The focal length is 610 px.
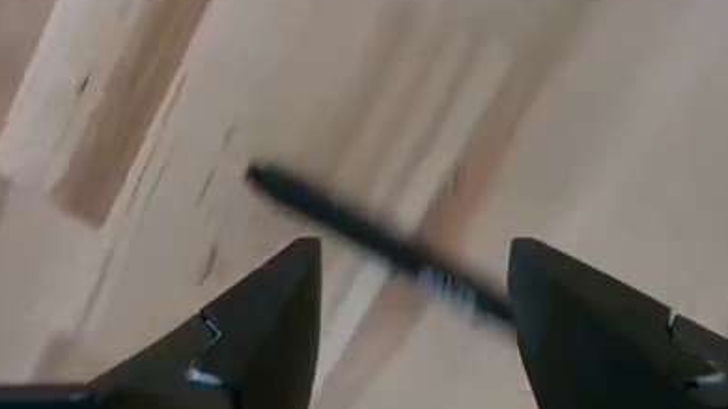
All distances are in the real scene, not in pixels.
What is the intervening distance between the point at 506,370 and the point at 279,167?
0.310 feet

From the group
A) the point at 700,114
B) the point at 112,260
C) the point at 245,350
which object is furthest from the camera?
the point at 112,260

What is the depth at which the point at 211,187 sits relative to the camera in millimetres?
189

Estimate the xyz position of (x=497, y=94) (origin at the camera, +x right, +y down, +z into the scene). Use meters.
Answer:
(0.039, -0.032, 0.173)

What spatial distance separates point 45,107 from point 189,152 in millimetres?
48

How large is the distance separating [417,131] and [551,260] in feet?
0.297

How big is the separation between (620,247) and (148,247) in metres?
0.146

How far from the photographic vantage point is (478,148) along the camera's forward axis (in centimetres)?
17.7

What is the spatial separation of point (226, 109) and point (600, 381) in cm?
13.8

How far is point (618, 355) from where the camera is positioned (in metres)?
0.070

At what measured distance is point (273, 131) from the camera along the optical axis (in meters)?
0.183

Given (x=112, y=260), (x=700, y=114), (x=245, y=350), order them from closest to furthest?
(x=245, y=350) → (x=700, y=114) → (x=112, y=260)

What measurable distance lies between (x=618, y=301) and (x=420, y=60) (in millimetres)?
110

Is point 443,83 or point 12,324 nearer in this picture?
point 443,83

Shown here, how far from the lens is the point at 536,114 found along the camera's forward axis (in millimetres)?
173

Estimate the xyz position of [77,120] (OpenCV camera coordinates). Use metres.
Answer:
(-0.090, -0.027, 0.189)

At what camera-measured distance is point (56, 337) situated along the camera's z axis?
20.7cm

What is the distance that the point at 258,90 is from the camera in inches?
7.10

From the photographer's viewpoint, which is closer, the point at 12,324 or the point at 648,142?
the point at 648,142

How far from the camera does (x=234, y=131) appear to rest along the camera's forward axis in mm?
184

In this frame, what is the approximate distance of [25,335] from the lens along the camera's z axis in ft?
0.682

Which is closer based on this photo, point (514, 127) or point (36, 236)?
point (514, 127)

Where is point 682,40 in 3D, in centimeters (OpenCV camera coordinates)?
(8.9, -4.6, 16.4)
